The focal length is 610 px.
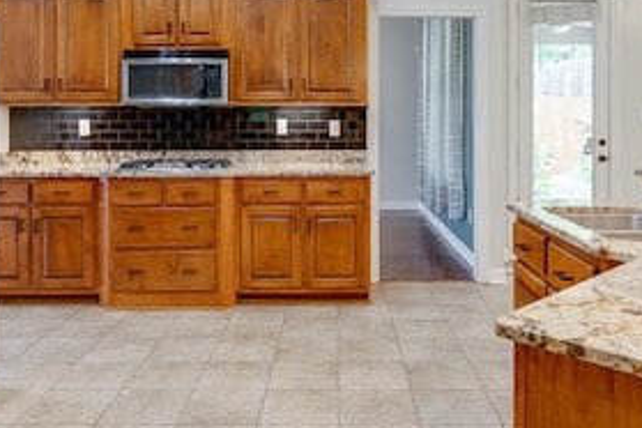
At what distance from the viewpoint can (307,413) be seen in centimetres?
282

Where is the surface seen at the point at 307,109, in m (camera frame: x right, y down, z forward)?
(-0.10, -0.81, 4.53)

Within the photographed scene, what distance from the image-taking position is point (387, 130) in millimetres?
7954

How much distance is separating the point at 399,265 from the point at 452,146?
4.42 ft

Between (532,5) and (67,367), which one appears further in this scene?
(532,5)

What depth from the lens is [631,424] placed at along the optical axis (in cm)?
109

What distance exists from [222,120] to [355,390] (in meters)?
2.31

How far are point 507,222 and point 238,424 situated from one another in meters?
2.77

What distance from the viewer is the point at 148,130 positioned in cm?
456

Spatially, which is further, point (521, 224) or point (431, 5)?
point (431, 5)

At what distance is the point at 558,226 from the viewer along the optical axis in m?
2.24

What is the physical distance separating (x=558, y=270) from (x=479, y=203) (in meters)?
2.51

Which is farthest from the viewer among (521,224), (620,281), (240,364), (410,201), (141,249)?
(410,201)

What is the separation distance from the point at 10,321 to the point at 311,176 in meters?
2.06

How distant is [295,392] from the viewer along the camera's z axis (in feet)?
9.90

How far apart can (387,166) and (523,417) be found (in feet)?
22.7

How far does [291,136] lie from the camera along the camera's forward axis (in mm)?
4579

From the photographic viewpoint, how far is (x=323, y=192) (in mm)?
4136

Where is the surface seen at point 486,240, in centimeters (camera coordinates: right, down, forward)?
(128, 17, 475)

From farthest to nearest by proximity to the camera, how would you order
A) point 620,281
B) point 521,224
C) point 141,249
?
point 141,249, point 521,224, point 620,281

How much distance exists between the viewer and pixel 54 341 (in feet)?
12.1

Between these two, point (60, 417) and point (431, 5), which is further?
point (431, 5)

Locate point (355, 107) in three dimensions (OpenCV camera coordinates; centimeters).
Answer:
(26, -82, 446)
